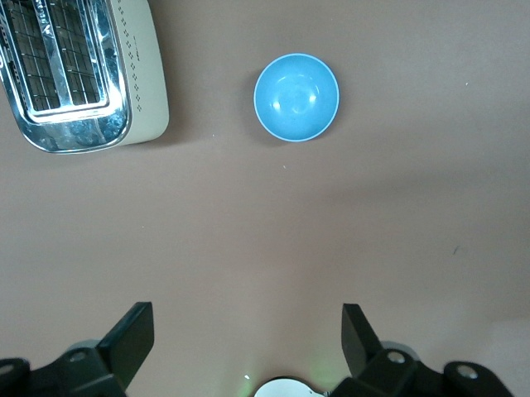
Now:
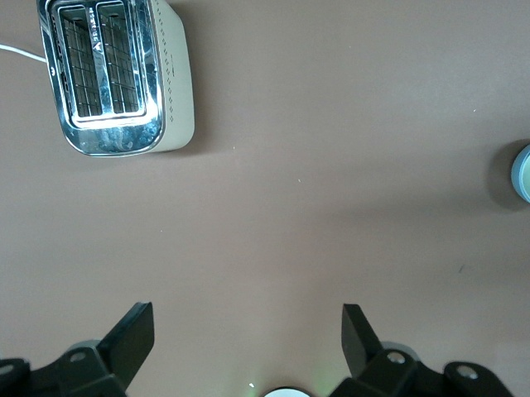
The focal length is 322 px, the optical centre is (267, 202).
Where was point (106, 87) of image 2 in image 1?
[61, 76]
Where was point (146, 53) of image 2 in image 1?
[103, 36]
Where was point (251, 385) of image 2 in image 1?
[246, 376]
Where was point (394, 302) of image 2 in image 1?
[388, 287]
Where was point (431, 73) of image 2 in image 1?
[420, 44]
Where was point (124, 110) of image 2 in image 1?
[86, 101]
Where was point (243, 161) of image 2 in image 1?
[223, 149]
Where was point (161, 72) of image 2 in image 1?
[121, 56]
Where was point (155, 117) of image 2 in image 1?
[119, 108]
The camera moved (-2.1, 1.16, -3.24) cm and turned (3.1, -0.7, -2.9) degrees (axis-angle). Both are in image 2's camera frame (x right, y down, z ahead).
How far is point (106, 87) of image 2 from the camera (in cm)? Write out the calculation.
Match in image 1: (61, 76)
Lens distortion: small
Corrected for the turn = (61, 76) rotated by (-3.1, 0.7, 2.9) degrees = (77, 87)
Disparity in x = 77 − 106 = -29 px
Pixels from centre = 77 − 267 = -190 px
Depth = (focal length × move right − pixels from centre × move ahead) ÷ disparity = (322 × (-2.1) − (-190) × (-3.24)) ÷ (-29) = (-676.2 − 615.6) ÷ (-29) = -1291.8 ÷ (-29) = 44.5 cm
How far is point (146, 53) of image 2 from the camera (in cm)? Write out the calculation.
Match in image 1: (103, 36)
Lens distortion: small
Corrected for the turn = (103, 36) rotated by (-3.1, 0.7, 2.9) degrees = (120, 51)
Disparity in x = 120 − 146 = -26 px
Pixels from centre = 120 − 267 = -147 px
Depth = (focal length × move right − pixels from centre × move ahead) ÷ disparity = (322 × (-2.1) − (-147) × (-3.24)) ÷ (-26) = (-676.2 − 476.28) ÷ (-26) = -1152.48 ÷ (-26) = 44.3 cm
